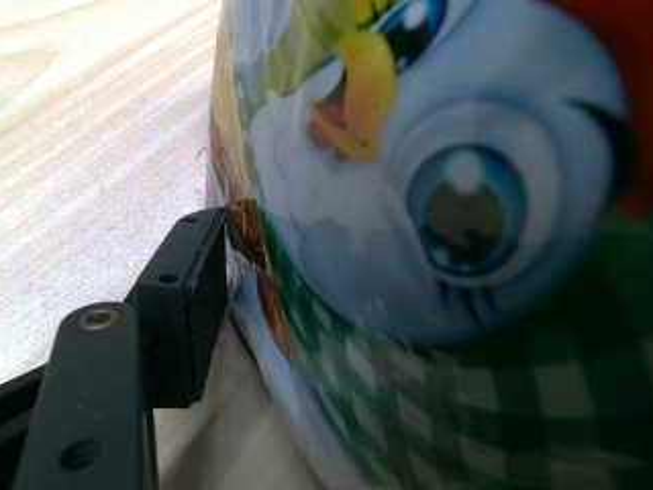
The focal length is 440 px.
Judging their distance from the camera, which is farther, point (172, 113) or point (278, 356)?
point (172, 113)

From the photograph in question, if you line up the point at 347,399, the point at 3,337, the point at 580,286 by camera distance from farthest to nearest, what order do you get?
the point at 3,337, the point at 347,399, the point at 580,286

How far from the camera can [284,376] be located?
85mm

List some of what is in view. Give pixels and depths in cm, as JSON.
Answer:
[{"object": "bag", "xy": [478, 205], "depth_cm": 4.8}]

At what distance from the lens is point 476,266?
0.162ft

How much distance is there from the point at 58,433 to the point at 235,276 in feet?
0.166

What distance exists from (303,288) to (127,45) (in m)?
0.120

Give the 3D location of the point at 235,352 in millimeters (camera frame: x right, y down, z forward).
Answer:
(-22, 25, 103)

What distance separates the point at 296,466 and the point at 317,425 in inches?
0.92

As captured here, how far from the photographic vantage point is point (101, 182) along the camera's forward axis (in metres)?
0.116

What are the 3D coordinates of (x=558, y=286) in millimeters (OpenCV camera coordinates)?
(22, 4, 44)

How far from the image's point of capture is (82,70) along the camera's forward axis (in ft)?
0.436

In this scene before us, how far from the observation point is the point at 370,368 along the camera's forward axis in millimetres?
64

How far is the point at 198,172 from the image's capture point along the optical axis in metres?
0.126

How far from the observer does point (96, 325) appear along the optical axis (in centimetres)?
6.6

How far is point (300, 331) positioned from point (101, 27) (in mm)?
132

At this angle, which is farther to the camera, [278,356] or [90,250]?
[90,250]

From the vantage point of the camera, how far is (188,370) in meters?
0.073
